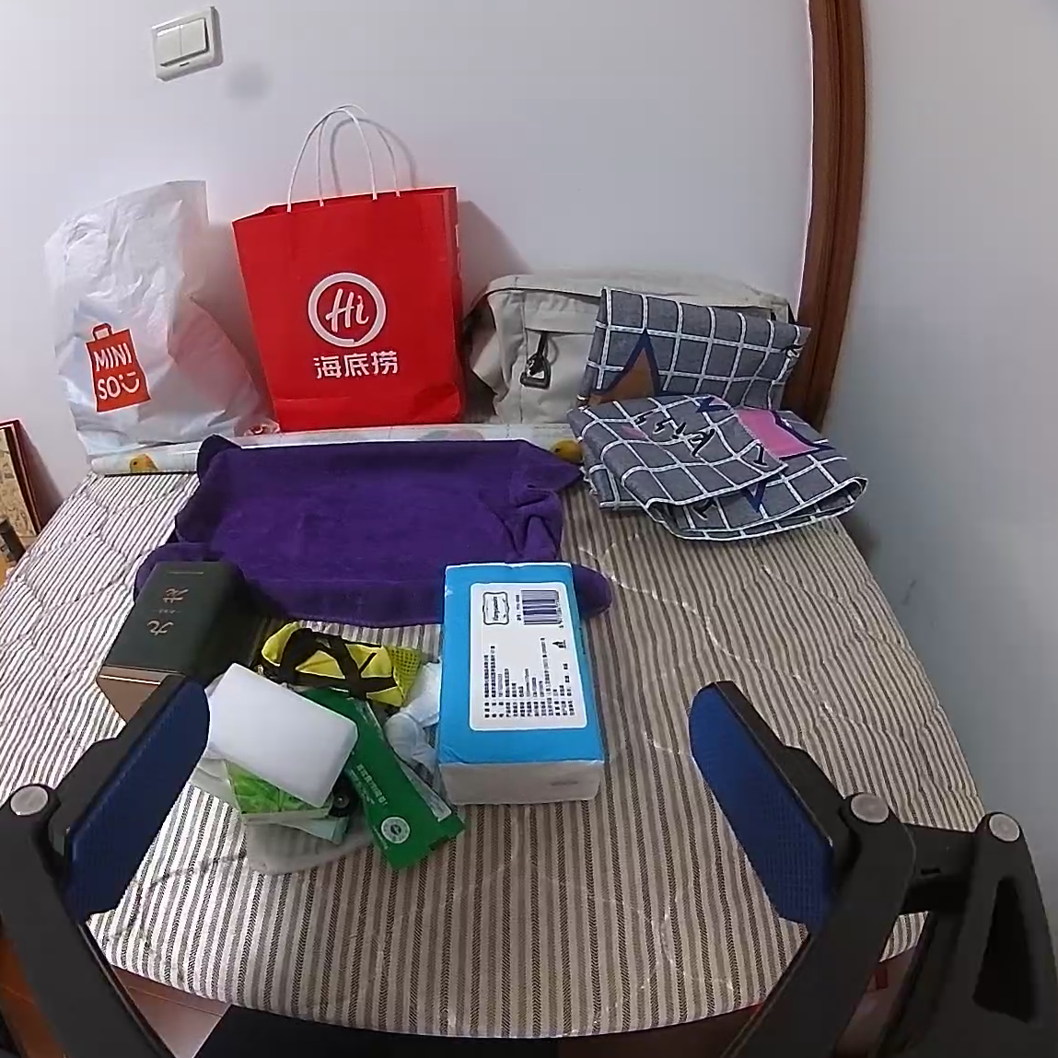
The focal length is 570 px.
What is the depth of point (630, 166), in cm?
56.1
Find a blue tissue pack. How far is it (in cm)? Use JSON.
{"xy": [517, 705], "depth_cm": 30.0}
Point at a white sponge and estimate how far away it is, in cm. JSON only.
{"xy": [272, 730], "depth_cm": 27.5}
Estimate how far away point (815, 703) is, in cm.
34.1
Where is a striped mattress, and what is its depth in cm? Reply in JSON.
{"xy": [614, 913], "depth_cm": 25.0}
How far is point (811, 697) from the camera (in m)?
0.345
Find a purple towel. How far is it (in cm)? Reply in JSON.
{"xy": [354, 530], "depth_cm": 52.1}
